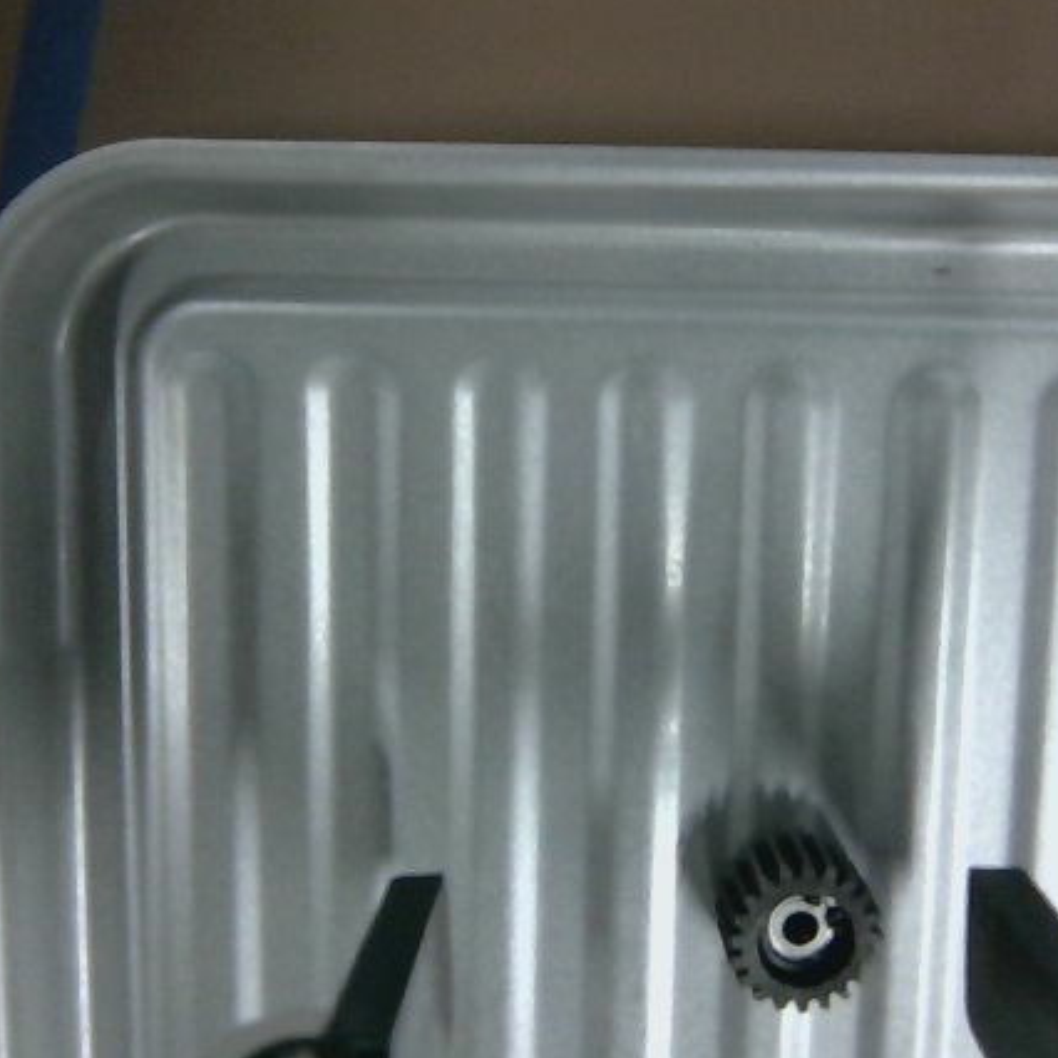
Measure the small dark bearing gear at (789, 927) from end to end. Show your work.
Physical span ≈ 2.2 cm
Edge pixels: (751, 990), (837, 848)
Apparent span = √((837 − 751)² + (990 − 848)²) = 166 px
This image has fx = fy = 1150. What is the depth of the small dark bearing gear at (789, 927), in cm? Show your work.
Distance = focal length × physical span ÷ apparent span = 1150 × 2.2 ÷ 166 = 15.2 cm
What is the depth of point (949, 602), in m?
0.161
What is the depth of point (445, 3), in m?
0.155
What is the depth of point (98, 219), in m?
0.149
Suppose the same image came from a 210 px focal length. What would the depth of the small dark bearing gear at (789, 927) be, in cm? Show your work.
Distance = focal length × physical span ÷ apparent span = 210 × 2.2 ÷ 166 = 2.8 cm
